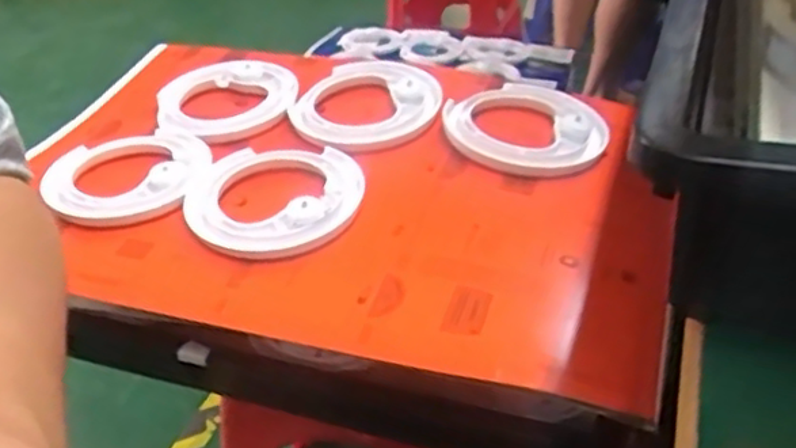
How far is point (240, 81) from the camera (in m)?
0.726
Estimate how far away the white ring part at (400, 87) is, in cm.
68.9
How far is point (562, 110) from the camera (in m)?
0.629
